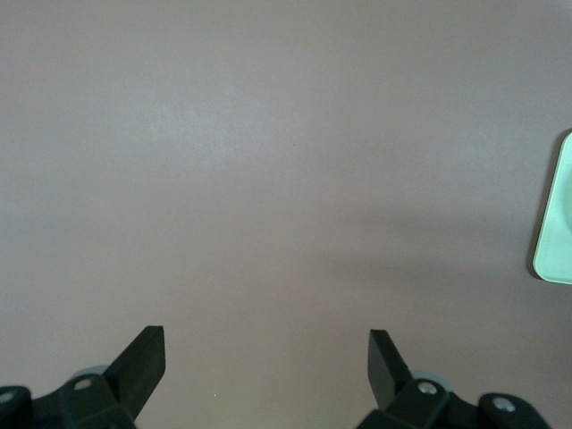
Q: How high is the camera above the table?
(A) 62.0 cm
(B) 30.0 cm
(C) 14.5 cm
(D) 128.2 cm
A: A
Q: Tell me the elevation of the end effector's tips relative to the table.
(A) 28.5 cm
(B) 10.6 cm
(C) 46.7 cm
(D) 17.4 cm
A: C
